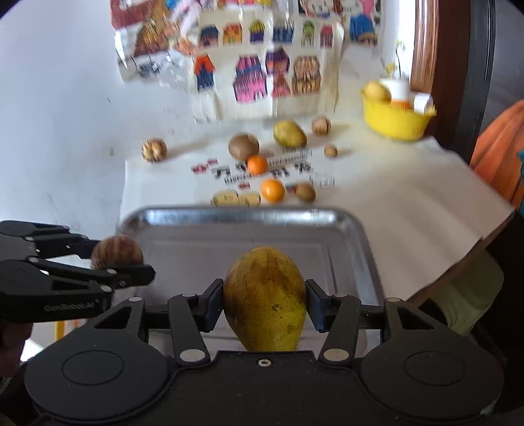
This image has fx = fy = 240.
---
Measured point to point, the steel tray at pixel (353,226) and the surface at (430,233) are 13.3 centimetres apart.
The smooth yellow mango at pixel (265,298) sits 11.0 centimetres from the camera.
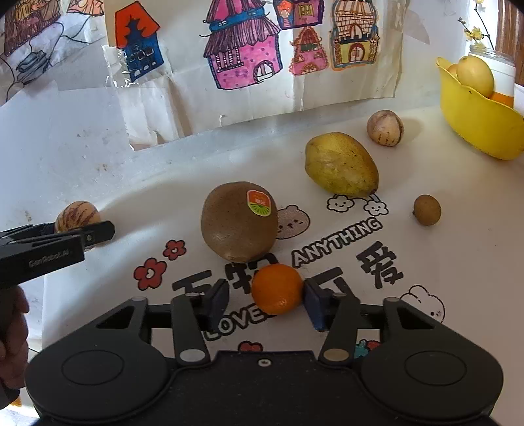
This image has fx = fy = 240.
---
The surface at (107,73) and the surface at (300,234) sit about 24.2 centimetres from each other.
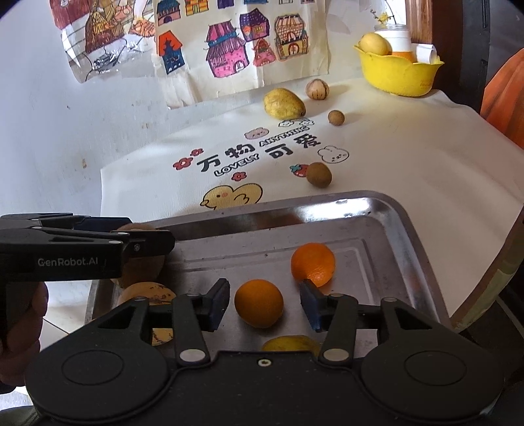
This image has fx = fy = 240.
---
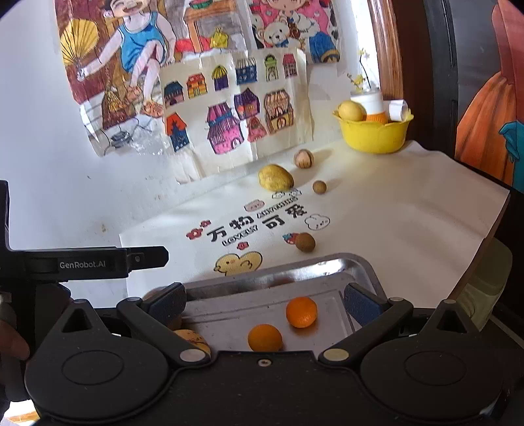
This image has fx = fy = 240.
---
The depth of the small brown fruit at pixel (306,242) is 34.2 centimetres.
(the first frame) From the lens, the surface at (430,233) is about 29.2 centimetres away.
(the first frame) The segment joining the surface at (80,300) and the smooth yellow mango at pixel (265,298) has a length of 10.6 centimetres.
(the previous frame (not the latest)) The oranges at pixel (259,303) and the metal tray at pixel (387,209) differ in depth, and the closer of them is the oranges.
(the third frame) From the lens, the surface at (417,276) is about 16.0 centimetres away.
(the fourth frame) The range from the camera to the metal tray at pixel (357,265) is 28.1 centimetres.
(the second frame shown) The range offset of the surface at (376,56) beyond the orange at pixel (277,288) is 9.6 centimetres.
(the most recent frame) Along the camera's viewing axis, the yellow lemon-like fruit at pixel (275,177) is 46.8 centimetres out.
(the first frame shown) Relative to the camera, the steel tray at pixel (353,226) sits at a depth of 27.7 centimetres.
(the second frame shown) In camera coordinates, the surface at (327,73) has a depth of 24.2 centimetres.
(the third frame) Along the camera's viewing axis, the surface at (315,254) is 17.5 centimetres out.
